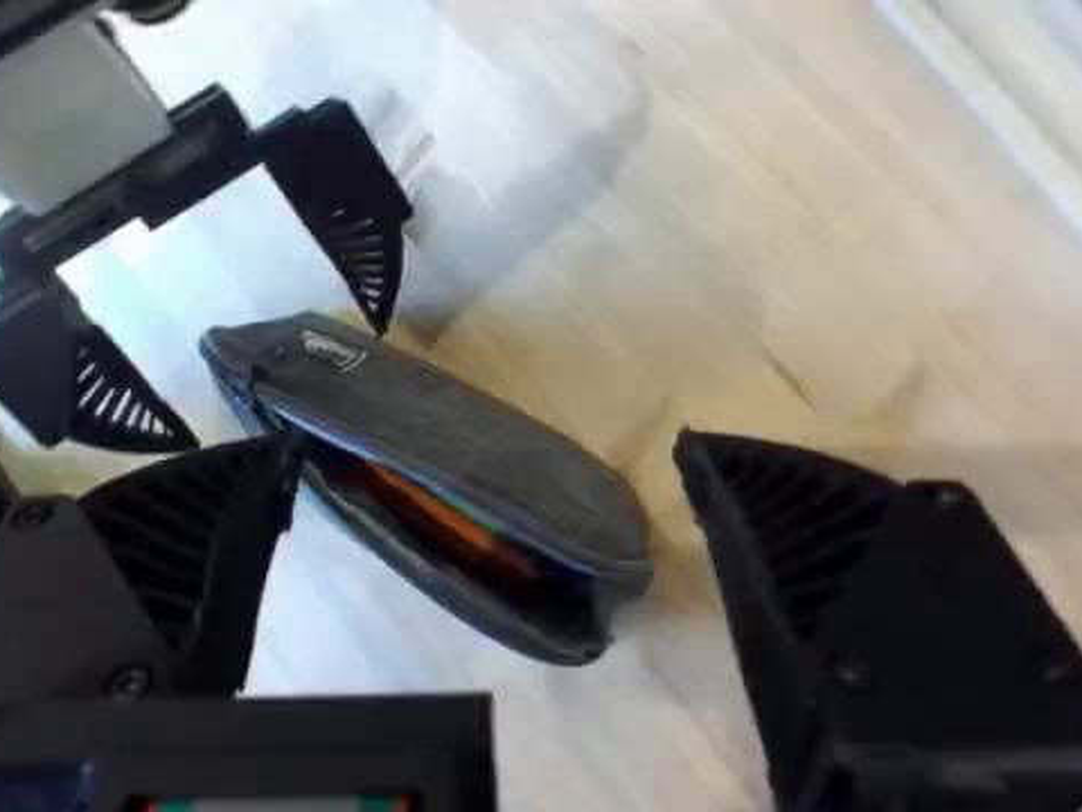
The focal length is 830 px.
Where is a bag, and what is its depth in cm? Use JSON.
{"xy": [427, 440], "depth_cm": 34.9}
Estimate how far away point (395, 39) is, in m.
0.455
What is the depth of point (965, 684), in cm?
10.6
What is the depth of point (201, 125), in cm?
28.9
